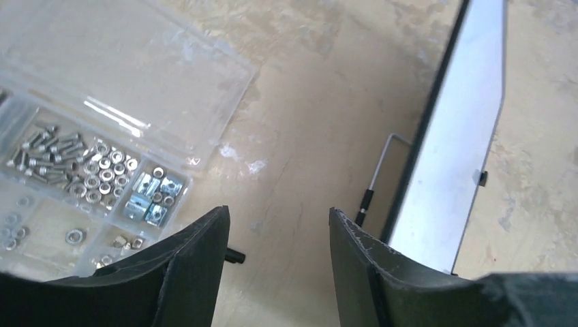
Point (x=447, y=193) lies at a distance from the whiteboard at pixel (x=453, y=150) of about 4.3 cm.
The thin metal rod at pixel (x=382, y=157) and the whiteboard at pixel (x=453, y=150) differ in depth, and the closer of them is the whiteboard.
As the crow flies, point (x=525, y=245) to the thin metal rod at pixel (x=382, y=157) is 32.7 cm.
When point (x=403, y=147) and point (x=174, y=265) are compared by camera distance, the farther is point (x=403, y=147).
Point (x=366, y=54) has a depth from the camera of 39.4 cm.
